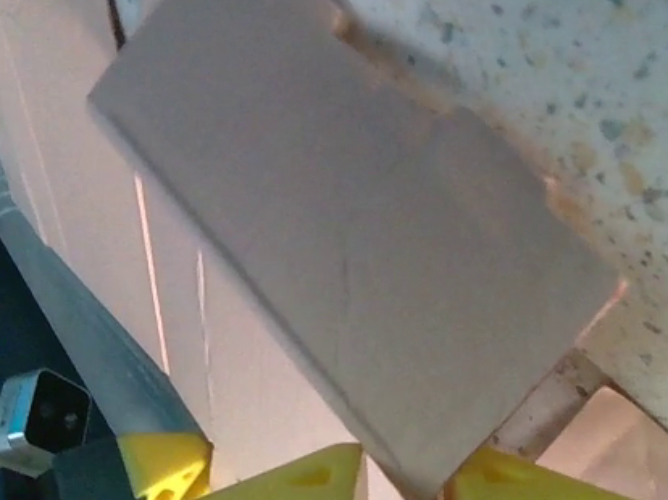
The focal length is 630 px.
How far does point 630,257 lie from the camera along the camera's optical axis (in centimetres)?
7.9

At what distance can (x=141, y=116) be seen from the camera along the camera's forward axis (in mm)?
113

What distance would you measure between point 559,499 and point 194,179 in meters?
0.07

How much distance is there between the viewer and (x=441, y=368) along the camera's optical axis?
0.278ft

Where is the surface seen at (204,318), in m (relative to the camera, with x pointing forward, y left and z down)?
(0.214, 0.042, 0.023)

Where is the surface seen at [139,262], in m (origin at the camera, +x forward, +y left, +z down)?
(0.248, 0.073, 0.005)

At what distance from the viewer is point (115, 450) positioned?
294 mm

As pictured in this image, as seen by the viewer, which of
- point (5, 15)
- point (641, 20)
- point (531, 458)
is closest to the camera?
point (641, 20)

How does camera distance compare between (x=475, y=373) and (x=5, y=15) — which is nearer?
(x=475, y=373)

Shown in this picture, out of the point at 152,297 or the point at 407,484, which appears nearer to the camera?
the point at 407,484

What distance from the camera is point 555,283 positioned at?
0.08 metres

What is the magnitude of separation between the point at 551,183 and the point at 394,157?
23 mm

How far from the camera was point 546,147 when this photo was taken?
83 mm

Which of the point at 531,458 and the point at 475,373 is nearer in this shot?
the point at 475,373

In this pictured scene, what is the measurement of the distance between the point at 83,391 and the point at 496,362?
13.56 inches

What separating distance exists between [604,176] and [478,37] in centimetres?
2.5

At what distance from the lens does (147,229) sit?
22.5 centimetres

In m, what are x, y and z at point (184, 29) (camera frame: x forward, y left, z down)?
(0.113, 0.026, -0.039)

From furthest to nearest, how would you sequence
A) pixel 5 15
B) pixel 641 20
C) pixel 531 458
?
pixel 5 15 > pixel 531 458 > pixel 641 20

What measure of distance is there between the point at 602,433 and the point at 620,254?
0.03 metres

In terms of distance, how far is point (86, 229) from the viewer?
296 mm

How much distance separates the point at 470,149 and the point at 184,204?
0.156ft

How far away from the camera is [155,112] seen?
0.11 metres
